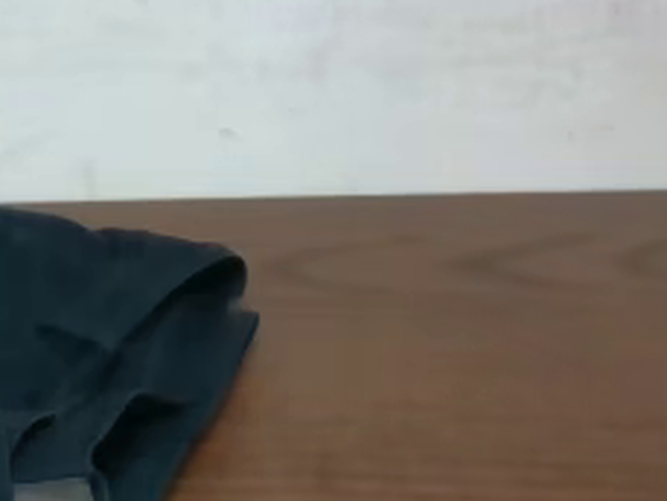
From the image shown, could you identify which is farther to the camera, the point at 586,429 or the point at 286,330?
the point at 286,330

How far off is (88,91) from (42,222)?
0.451 feet

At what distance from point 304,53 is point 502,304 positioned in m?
0.197

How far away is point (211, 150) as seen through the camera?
0.603 m

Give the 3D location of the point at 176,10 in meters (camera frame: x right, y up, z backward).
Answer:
(-0.093, 0.140, -0.566)

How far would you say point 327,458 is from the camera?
0.386m

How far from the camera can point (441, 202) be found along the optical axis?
62.8cm

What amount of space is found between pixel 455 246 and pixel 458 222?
34 mm

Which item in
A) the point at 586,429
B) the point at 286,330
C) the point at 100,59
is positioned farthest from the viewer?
the point at 100,59

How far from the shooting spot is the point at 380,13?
58.3 cm

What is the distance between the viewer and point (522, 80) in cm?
61.3

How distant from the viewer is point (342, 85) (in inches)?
23.56

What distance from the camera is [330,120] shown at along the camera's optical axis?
60.7cm

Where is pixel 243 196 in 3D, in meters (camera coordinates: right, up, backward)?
(-0.060, 0.034, -0.620)

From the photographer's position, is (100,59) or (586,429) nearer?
(586,429)

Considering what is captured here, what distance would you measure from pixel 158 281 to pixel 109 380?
6.6 centimetres

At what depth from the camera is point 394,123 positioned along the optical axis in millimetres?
613

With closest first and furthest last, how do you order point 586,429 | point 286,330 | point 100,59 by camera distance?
point 586,429
point 286,330
point 100,59

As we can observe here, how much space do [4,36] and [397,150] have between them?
250 millimetres

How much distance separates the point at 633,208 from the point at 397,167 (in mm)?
154

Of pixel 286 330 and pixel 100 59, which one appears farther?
pixel 100 59

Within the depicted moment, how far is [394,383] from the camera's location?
1.437 ft

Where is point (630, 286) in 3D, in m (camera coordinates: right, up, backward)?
(0.161, -0.021, -0.534)
